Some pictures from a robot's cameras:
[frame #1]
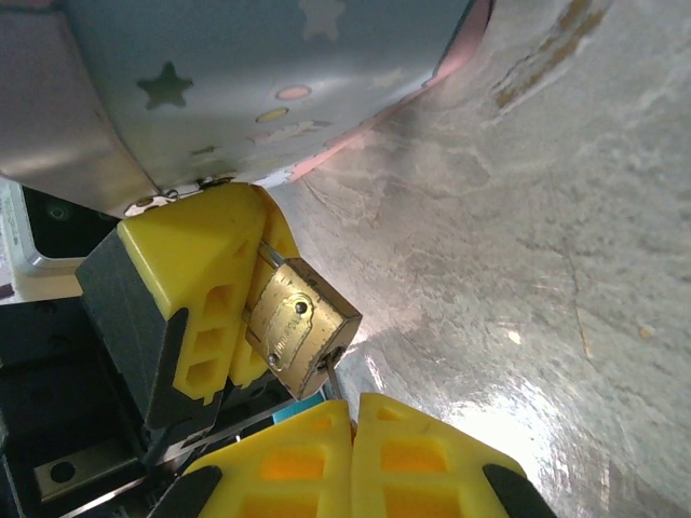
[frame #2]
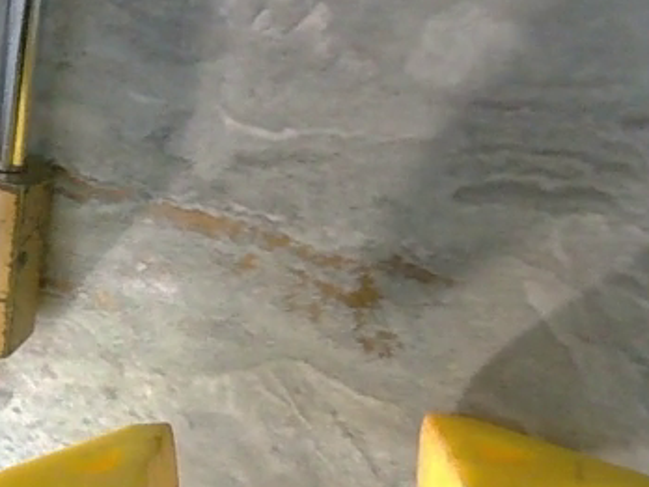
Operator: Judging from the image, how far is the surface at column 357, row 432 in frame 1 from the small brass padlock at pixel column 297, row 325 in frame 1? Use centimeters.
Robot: approx. 4.2 cm
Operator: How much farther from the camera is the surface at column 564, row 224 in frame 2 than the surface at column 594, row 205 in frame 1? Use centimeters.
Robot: 2.2 cm
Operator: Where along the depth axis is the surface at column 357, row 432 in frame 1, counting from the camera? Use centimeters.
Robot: approx. 7.4 cm
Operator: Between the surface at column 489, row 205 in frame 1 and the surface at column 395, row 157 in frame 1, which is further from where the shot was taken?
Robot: the surface at column 395, row 157 in frame 1
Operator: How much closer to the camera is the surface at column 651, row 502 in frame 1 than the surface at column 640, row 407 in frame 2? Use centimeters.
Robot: 2.2 cm
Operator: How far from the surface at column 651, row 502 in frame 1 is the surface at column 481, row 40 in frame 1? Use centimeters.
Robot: approx. 8.1 cm
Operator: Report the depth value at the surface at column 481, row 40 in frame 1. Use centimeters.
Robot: approx. 7.1 cm
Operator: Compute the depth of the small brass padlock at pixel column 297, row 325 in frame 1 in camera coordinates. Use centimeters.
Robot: approx. 11.1 cm
